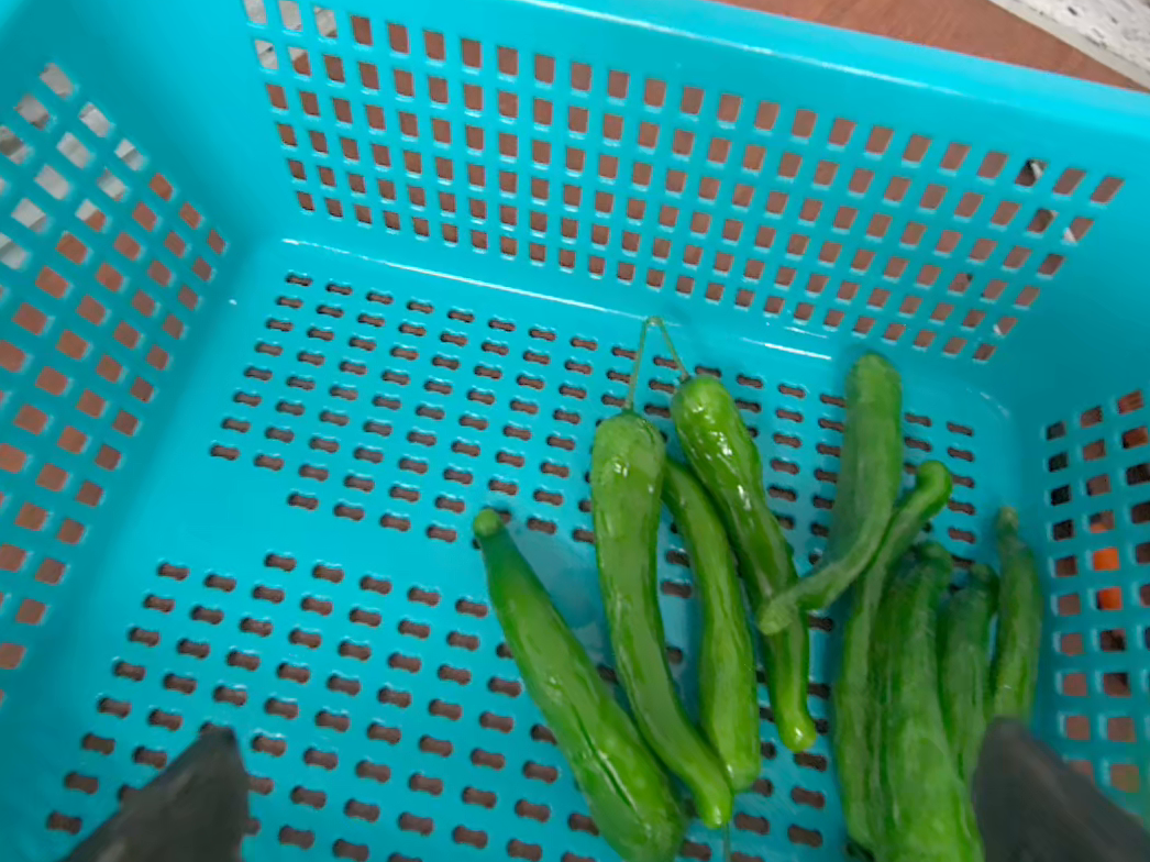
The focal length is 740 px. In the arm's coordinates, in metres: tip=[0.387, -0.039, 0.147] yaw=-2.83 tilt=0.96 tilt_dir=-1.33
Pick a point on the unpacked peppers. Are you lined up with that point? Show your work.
Unpacked peppers: pixel (633, 599)
Where the gripper would land, going straight down: (576, 746)
Gap right in the image ≈ 0.015 m
Gap up in the image ≈ 0.035 m
Image right, in the arm's axes = (cos(yaw), sin(yaw)) = (cos(-2.83), sin(-2.83)) = (-0.952, -0.307)
Image up, in the arm's axes = (-sin(yaw), cos(yaw)) = (0.307, -0.952)
Move = gap right × image right + gap up × image up = 0.015 × (-0.952, -0.307) + 0.035 × (0.307, -0.952) = (-0.004, -0.038) m
Target = tip + move = (0.387, -0.039) + (-0.004, -0.038) = (0.383, -0.077) m
Distance to move = √((-0.004)² + (-0.038)²) = 0.038 m
Lined up (within 0.02 m)? 0.038 ≥ 0.02, so no
